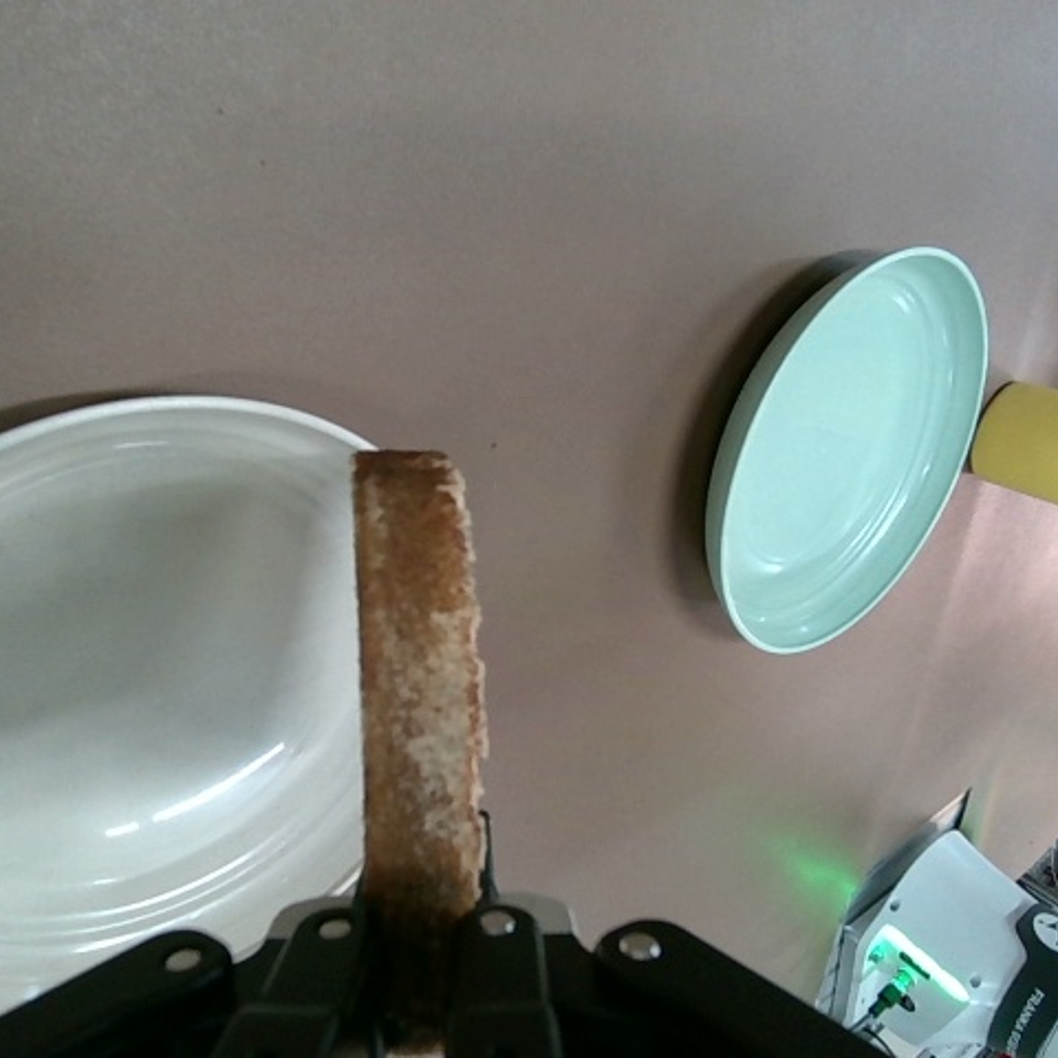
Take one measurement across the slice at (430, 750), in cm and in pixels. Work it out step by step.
Actual size: about 1.8 cm
Opposite edges: (363, 751), (486, 750)
Size in pixels = sqrt((486 - 363)^2 + (751 - 750)^2) = 123 px
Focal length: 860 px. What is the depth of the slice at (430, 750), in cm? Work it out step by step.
Depth = focal length * actual size / size in pixels = 860 * 1.8 / 123 = 12.6 cm
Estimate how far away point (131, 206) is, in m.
0.21
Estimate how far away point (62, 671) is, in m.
0.23
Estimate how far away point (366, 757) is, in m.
0.13
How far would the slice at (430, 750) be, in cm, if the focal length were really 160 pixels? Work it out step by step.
Depth = focal length * actual size / size in pixels = 160 * 1.8 / 123 = 2.3 cm
